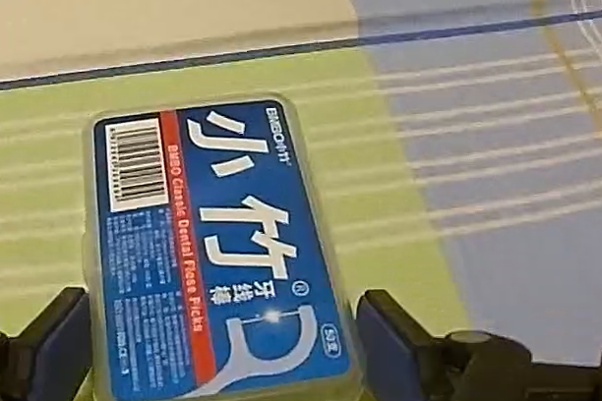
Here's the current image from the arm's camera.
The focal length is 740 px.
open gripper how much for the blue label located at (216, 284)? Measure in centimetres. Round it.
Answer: roughly 5 centimetres
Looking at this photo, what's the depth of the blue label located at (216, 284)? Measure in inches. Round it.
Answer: 6 inches or so.
